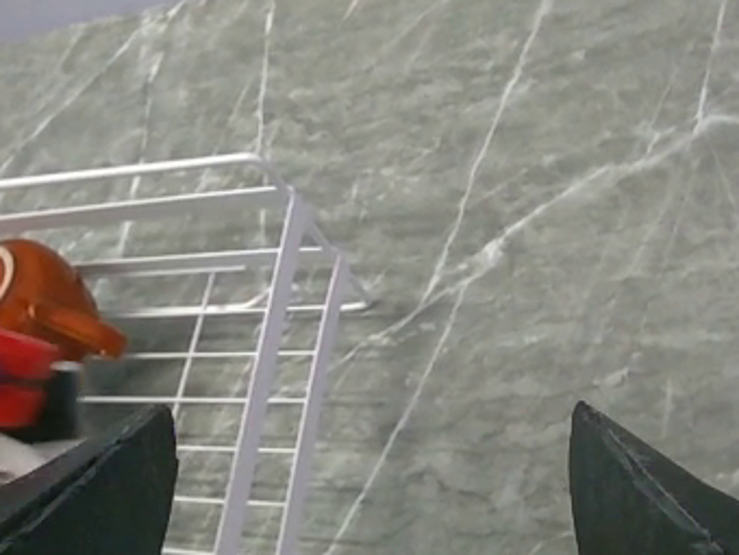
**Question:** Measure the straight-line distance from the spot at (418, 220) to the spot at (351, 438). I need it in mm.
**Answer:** 137 millimetres

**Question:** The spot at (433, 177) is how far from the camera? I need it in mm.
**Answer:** 519 millimetres

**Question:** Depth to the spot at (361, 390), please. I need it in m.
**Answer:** 0.461 metres

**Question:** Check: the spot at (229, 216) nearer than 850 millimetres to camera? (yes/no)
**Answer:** yes

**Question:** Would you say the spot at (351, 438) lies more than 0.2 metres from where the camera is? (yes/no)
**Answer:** yes

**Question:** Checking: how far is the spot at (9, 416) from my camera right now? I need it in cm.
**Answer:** 17.6 centimetres

